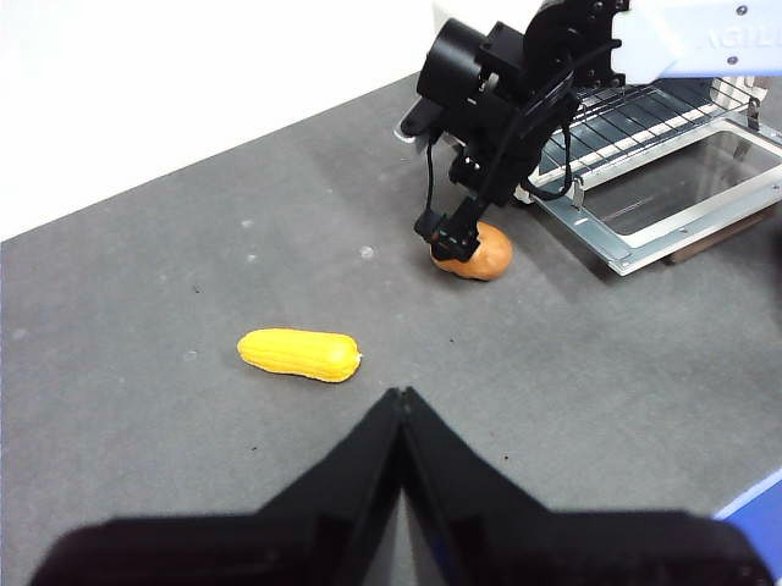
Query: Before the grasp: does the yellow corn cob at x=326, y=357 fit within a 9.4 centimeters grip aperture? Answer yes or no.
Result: Yes
